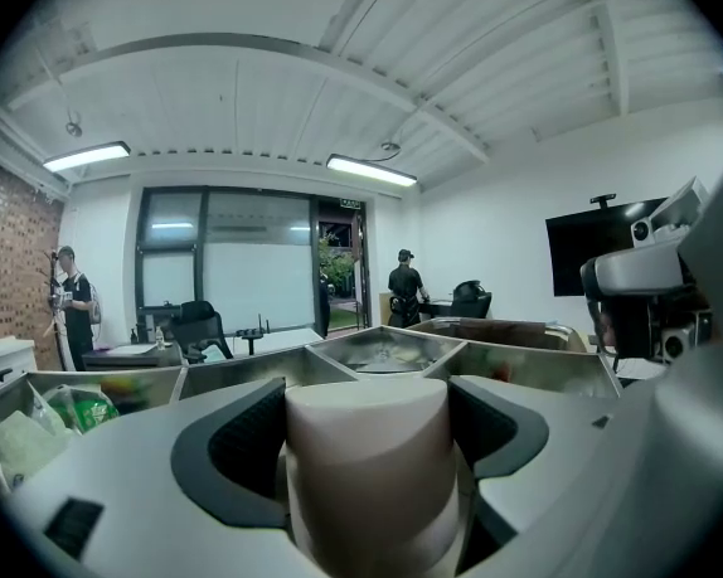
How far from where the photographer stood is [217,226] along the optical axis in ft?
7.020

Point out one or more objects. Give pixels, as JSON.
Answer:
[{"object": "mug", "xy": [367, 469]}]

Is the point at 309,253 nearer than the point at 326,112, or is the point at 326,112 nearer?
the point at 326,112

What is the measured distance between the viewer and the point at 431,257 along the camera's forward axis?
10.524 feet

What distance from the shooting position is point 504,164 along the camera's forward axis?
1917 mm

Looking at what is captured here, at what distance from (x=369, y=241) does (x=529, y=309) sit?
2640 mm

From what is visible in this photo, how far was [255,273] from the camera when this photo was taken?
94.33 inches

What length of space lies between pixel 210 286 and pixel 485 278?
3.715 m

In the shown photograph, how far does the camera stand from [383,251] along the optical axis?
10.551ft

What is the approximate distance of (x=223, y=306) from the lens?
218.2 cm

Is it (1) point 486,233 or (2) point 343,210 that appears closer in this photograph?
(1) point 486,233

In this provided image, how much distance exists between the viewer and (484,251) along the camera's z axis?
2381 mm

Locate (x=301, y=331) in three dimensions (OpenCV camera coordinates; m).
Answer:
(-0.811, 0.581, 2.495)

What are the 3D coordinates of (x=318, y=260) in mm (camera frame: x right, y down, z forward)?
(-652, -432, 2792)

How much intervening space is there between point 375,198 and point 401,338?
3.217m

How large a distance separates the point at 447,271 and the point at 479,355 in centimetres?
293.2

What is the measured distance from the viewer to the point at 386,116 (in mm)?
1584

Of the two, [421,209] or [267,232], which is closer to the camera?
[267,232]
